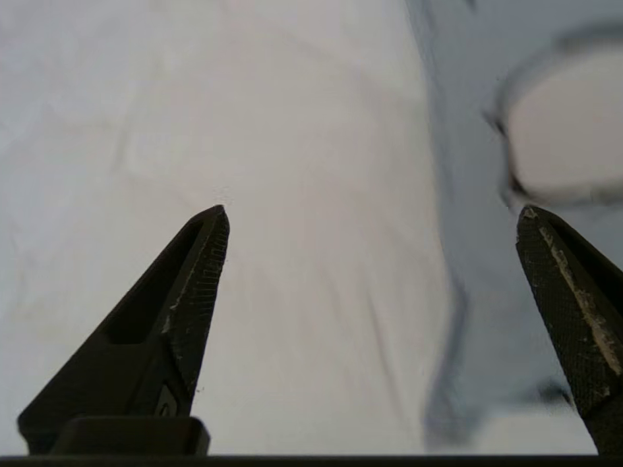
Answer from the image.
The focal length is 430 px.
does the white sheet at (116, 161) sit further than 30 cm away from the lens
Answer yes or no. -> yes
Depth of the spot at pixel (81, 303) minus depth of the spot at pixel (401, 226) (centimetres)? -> about 13.3 cm
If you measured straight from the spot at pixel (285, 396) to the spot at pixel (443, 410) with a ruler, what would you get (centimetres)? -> about 13.0 cm
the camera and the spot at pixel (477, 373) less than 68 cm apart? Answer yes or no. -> yes
